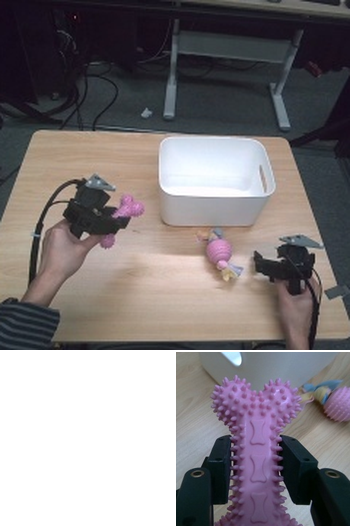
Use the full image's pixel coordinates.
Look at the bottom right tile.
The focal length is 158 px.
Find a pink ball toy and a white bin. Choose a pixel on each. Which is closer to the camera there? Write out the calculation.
Pink ball toy: at (343, 403), depth ≈ 24.7 cm
White bin: at (274, 366), depth ≈ 17.3 cm
Depths: 17.3 < 24.7
Answer: white bin
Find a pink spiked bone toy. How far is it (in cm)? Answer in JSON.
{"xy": [256, 435], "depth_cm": 8.6}
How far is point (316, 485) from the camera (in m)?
0.071
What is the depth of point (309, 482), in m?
0.074
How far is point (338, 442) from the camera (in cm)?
27.3
